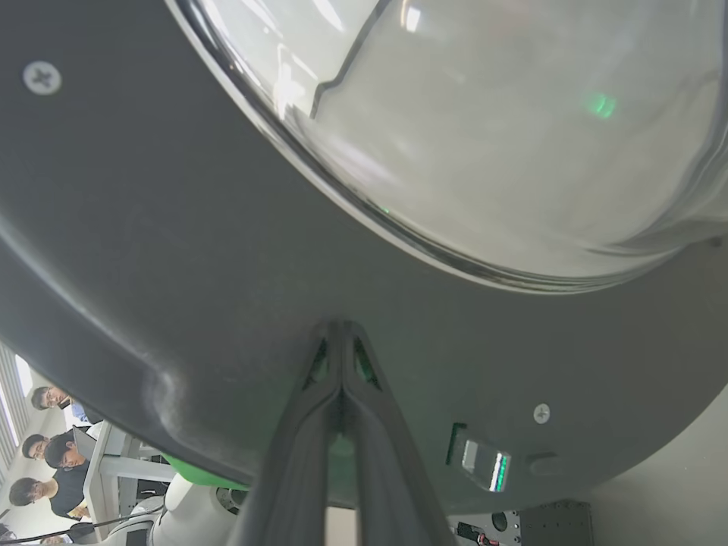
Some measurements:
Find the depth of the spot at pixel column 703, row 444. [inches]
17.0in

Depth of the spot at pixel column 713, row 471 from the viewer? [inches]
16.3in

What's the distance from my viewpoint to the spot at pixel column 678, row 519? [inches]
16.5in

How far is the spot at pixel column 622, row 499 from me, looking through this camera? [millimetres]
466mm

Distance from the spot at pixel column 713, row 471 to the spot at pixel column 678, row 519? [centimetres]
6.8cm

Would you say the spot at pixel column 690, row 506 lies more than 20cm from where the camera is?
yes

